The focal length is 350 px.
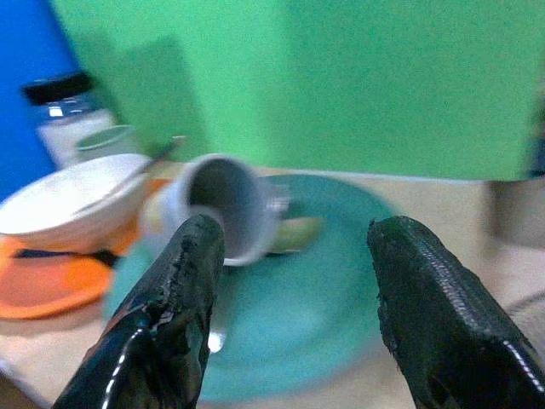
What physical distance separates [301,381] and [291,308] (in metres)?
0.071

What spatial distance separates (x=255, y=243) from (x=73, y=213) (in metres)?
0.254

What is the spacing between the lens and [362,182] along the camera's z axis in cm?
37.5

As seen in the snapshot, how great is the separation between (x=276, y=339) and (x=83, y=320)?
0.166 metres

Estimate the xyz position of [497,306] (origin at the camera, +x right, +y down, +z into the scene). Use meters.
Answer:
(0.040, 0.019, 0.061)

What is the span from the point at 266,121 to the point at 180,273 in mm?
370

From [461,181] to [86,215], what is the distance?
0.352 m

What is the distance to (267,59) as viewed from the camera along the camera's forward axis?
0.379 m

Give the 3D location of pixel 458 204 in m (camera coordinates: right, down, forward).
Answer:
(0.169, 0.002, 0.310)

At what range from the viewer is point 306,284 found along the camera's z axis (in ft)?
0.829

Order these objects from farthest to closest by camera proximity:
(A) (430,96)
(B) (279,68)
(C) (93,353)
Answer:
(B) (279,68), (A) (430,96), (C) (93,353)

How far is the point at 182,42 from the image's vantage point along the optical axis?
0.424 meters

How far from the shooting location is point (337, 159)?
15.79 inches

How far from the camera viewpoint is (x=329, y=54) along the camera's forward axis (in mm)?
342

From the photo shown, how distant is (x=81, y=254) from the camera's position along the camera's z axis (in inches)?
13.62

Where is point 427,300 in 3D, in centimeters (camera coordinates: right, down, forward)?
(3.0, 1.9, 6.7)

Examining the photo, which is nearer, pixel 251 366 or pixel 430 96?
pixel 251 366

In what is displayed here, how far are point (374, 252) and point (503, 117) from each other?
10.99 inches

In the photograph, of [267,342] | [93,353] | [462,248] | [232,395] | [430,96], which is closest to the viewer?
[93,353]

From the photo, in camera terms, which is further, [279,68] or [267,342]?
[279,68]

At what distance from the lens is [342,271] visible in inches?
9.93

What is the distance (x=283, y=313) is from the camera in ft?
0.770

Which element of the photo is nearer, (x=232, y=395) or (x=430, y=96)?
(x=232, y=395)
